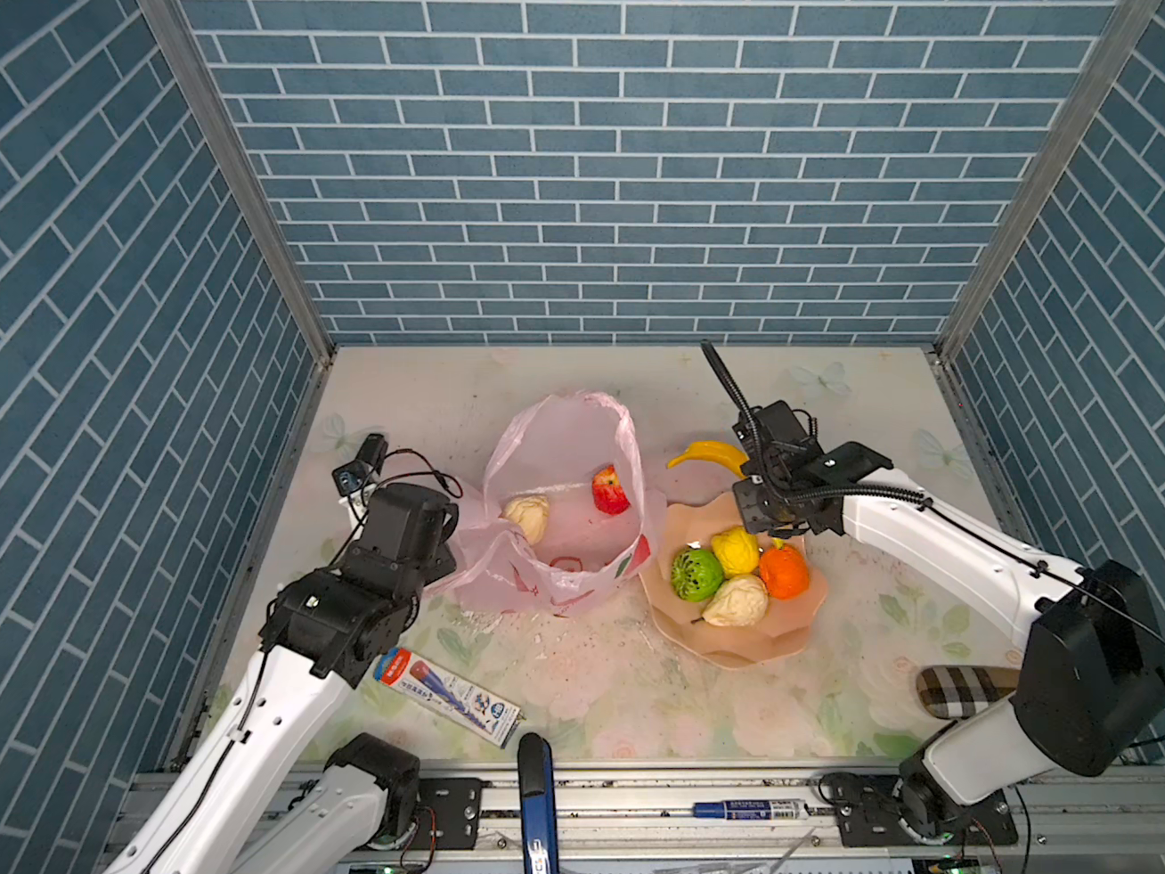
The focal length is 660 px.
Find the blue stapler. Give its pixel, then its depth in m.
(539, 825), 0.713 m
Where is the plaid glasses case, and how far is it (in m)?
(945, 691), 0.811 m
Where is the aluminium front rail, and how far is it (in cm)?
(739, 812), 74.4 cm
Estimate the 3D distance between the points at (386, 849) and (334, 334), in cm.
86.8
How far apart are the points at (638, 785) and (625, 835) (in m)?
0.055
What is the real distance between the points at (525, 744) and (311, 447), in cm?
61.2
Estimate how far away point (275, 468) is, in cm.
111.5
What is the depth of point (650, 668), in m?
0.866
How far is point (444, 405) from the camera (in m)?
1.147
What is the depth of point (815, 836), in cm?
73.9
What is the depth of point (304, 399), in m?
1.213
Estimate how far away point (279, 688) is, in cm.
46.1
